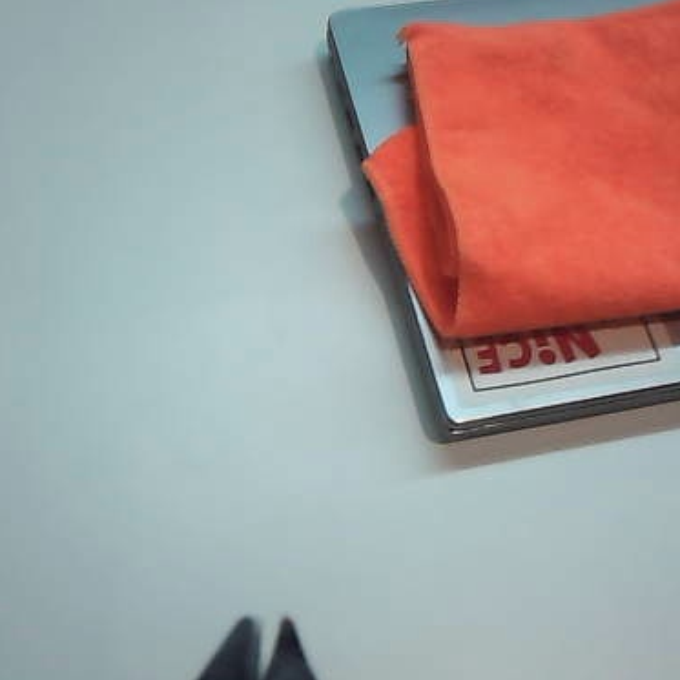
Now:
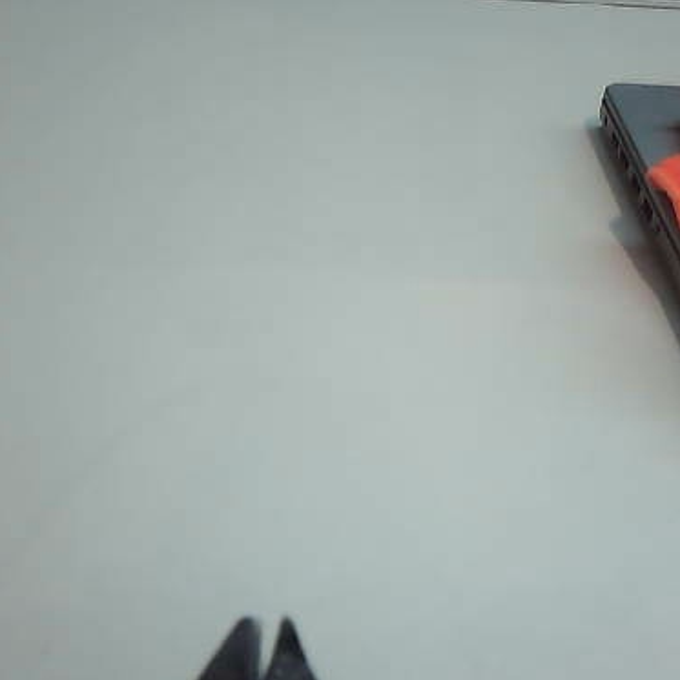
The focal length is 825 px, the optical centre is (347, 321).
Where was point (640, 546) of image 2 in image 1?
[359, 583]
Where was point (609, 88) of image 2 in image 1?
[333, 20]
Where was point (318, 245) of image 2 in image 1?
[54, 293]
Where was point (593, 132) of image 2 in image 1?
[323, 65]
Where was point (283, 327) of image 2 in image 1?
[32, 411]
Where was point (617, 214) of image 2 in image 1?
[346, 185]
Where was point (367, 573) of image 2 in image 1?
[137, 672]
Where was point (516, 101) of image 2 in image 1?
[246, 27]
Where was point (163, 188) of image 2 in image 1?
out of view
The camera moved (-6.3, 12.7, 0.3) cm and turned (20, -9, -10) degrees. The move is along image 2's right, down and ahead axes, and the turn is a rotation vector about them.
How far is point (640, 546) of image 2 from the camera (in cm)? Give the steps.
Match in image 1: (359, 583)
Lens distortion: small
Corrected for the turn = (359, 583) rotated by (-20, 9, 10) degrees = (422, 972)
Shift in y = 972 - 546 = 426 px
Pixels from centre = 972 - 321 = 651 px
Depth = (focal length · move down - pixels from centre · move ahead) / shift = (825 · 12.7 - 651 · 0.3) / 426 = (10477.5 - 195.3) / 426 = 10282.2 / 426 = 24.1 cm
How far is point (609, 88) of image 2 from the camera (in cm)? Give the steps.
Match in image 1: (333, 20)
Lens distortion: small
Corrected for the turn = (333, 20) rotated by (-20, 9, 10) degrees = (487, 331)
Shift in y = 331 - 88 = 243 px
Pixels from centre = 331 - 321 = 10 px
Depth = (focal length · move down - pixels from centre · move ahead) / shift = (825 · 12.7 - 10 · 0.3) / 243 = (10477.5 - 3) / 243 = 10474.5 / 243 = 43.1 cm
